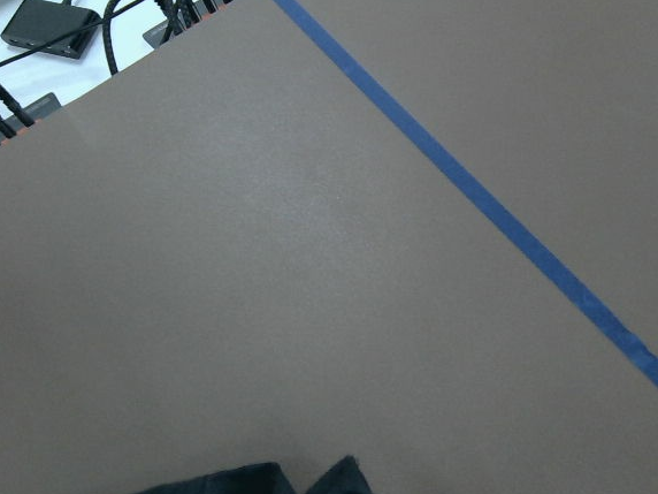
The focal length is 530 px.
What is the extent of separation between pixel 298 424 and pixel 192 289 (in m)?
0.08

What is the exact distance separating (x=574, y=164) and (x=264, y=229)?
6.14 inches

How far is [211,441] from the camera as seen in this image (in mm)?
221

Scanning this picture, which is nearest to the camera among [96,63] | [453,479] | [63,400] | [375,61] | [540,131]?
[453,479]

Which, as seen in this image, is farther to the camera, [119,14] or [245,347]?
[119,14]

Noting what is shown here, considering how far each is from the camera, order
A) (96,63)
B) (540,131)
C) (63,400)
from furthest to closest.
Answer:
(96,63), (540,131), (63,400)

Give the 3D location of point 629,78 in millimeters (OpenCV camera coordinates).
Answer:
(158, -88, 279)

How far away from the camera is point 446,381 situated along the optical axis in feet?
0.74

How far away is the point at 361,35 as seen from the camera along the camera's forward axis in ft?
0.99

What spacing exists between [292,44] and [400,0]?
69mm

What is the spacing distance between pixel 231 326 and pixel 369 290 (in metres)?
0.07

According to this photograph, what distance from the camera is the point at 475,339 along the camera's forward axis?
0.23 metres

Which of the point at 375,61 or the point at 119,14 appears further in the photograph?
the point at 119,14

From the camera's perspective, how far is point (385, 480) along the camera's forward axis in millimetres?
213

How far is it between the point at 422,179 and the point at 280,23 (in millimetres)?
131

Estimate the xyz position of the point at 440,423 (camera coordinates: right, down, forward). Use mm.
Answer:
(46, 73, 220)

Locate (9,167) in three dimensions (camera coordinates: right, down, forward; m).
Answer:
(-0.171, -0.043, 0.285)

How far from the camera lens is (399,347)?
0.23 meters

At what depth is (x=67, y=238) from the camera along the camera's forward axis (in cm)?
26.5

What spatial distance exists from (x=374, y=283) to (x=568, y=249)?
0.298ft

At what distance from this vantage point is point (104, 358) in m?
0.24

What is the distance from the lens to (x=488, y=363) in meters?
0.23

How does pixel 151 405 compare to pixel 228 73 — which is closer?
pixel 151 405
